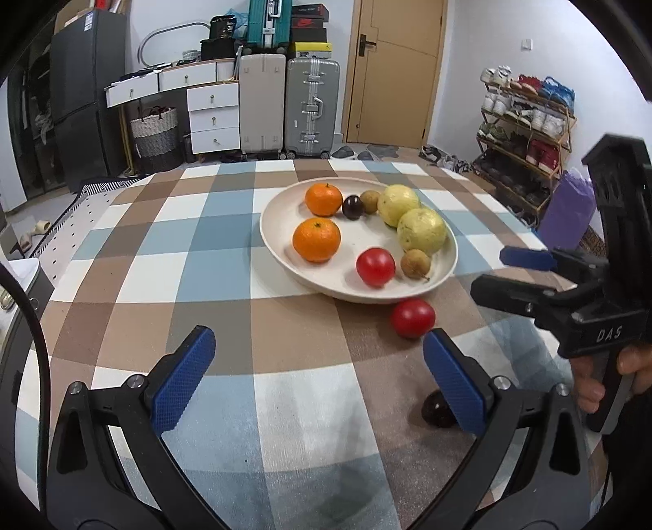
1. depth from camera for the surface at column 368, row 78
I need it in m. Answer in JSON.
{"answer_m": 2.10}
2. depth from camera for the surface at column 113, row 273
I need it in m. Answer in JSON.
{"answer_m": 0.23}
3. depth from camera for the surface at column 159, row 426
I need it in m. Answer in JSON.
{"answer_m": 0.05}
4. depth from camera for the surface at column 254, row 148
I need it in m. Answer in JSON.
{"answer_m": 1.93}
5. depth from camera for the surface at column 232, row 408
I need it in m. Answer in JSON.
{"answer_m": 0.15}
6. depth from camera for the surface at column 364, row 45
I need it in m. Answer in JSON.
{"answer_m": 1.83}
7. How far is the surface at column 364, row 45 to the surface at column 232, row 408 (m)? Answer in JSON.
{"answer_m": 2.85}
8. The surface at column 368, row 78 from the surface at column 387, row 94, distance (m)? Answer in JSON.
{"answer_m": 0.28}
